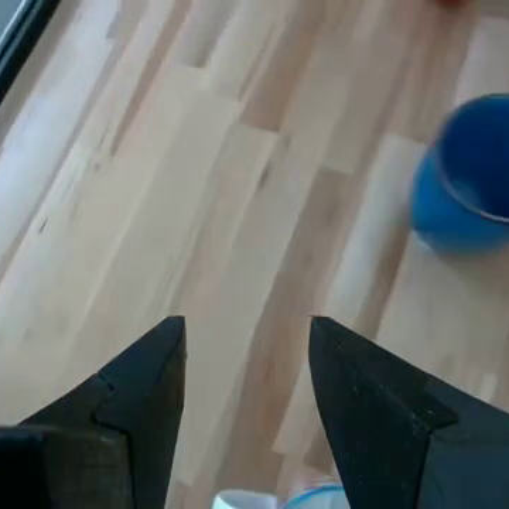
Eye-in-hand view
**Question:** Please report the left/right offset of the blue mug at <499, 170> from the gripper. Tell me briefly.
**Answer:** Estimate: 194 mm right.

**Question:** Distance of the blue mug at <499, 170> from the lens? Tell me briefly.
**Answer:** Looks like 323 mm.

**Question:** In the end effector's frame, what's the up/down move from the current aim to the blue mug at <499, 170>? Tell me briefly.
**Answer:** 4 mm up.

